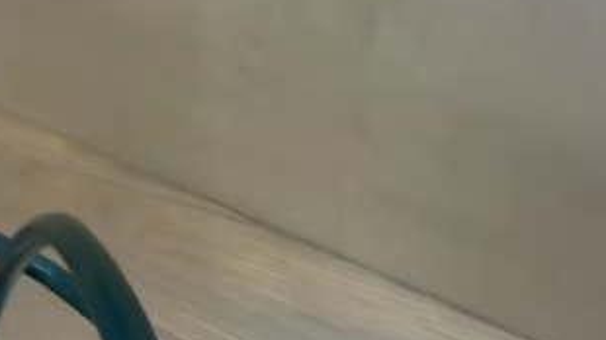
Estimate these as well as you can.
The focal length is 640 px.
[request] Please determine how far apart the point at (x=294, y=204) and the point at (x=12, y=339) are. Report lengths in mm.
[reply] Looks like 317 millimeters.
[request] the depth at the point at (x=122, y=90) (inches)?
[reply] Roughly 27 inches.
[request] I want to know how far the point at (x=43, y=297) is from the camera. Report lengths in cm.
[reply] I'd estimate 63 centimeters.
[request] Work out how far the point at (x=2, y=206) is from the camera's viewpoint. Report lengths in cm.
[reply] That's 72 centimeters.
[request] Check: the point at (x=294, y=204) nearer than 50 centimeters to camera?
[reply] No
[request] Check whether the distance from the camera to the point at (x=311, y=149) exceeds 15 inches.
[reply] Yes
